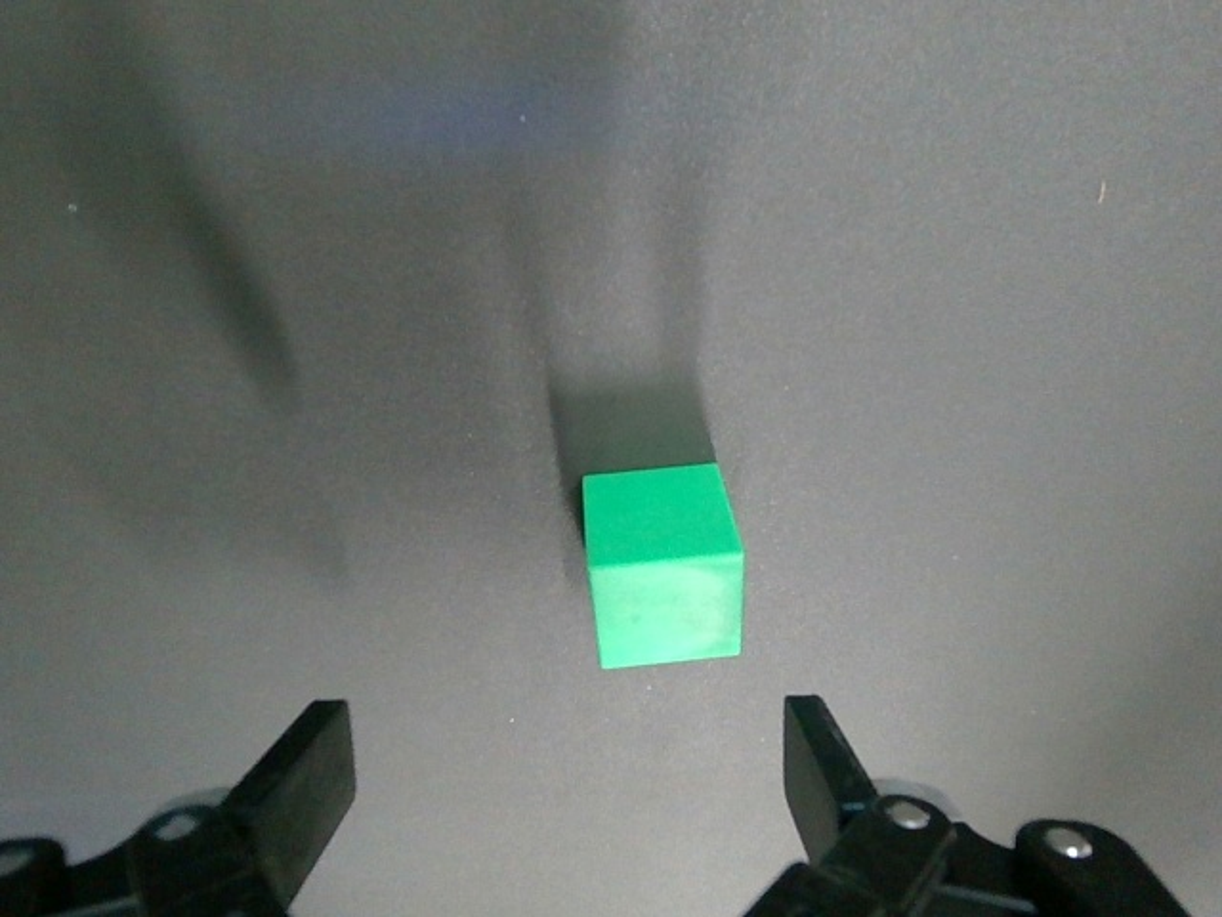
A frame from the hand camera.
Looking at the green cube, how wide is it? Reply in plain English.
Probably around 3.5cm.
